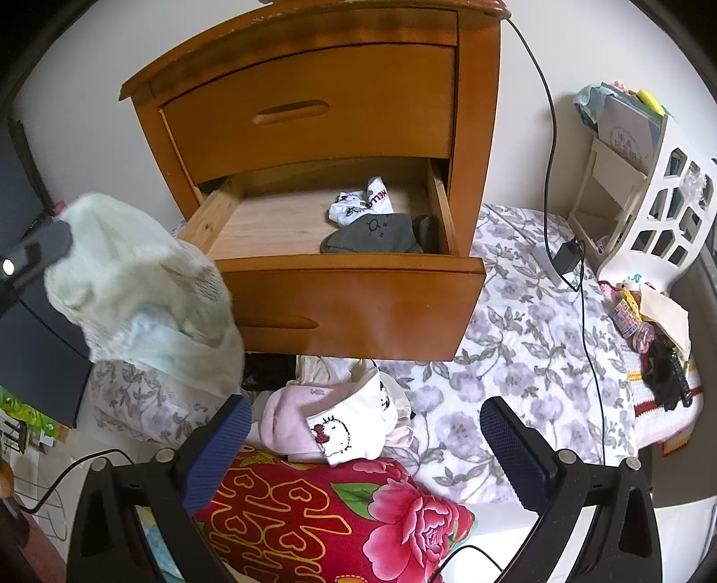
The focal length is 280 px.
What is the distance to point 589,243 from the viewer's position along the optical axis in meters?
0.546

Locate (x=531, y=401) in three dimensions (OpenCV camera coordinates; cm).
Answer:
(27.5, 14.0, 37.3)

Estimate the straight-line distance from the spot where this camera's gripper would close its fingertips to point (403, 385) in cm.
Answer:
30.4

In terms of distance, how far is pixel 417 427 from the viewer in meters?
0.378

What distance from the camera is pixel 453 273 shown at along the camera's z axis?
7.40 inches

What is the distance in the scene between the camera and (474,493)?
0.309 m

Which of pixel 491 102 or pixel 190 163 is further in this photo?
pixel 190 163

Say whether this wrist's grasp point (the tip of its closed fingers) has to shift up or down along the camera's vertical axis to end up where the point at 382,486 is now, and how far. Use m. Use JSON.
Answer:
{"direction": "down", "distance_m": 0.129}

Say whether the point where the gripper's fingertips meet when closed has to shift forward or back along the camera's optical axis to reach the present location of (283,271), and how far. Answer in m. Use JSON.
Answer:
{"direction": "forward", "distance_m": 0.076}

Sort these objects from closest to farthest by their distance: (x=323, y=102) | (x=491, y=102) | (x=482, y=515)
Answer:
(x=491, y=102) < (x=323, y=102) < (x=482, y=515)

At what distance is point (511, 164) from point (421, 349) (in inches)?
24.44

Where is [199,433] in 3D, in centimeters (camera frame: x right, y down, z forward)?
(-5.9, 4.2, 8.0)

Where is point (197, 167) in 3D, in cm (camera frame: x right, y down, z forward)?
(-24.6, -22.0, 31.2)

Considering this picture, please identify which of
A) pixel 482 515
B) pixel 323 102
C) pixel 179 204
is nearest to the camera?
pixel 323 102

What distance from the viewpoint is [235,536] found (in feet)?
0.527

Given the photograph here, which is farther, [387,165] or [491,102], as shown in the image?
[387,165]

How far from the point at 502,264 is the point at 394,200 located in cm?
29.2

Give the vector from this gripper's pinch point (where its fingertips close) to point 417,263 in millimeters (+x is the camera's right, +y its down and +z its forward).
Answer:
(38, -74, 65)

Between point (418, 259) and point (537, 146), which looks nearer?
point (418, 259)

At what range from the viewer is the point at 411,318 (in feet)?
0.784

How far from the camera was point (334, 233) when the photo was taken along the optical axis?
0.330 meters

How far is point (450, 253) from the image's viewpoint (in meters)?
0.247

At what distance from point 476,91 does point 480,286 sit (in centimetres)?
22.3

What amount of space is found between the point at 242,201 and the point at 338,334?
0.368 metres

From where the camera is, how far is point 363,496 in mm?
213

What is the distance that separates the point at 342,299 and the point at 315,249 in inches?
6.20

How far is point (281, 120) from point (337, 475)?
1.331 feet
